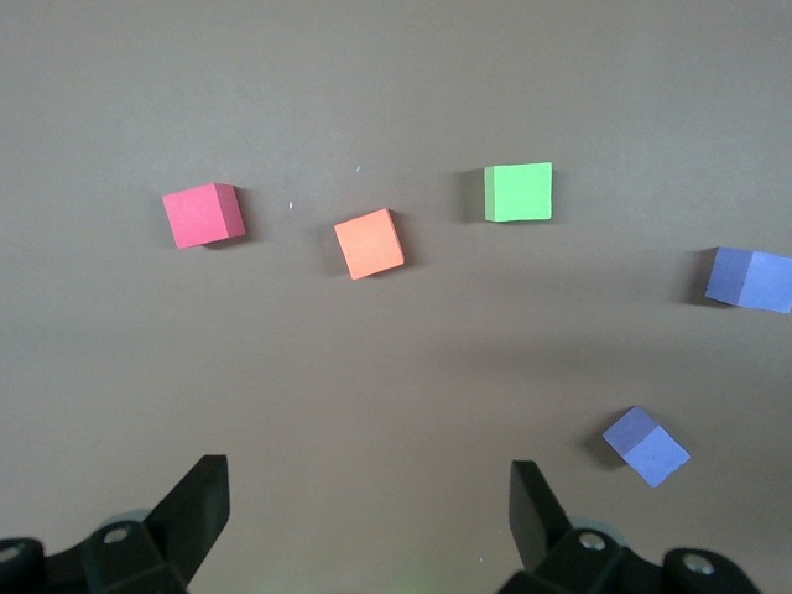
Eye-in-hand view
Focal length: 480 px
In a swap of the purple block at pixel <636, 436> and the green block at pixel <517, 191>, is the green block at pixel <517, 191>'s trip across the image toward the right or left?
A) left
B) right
B
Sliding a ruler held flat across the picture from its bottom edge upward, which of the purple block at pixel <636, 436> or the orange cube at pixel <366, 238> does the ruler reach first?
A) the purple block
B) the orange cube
A
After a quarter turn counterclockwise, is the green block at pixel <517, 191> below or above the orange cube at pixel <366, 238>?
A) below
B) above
B
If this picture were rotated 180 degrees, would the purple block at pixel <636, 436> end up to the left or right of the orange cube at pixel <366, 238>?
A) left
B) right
A
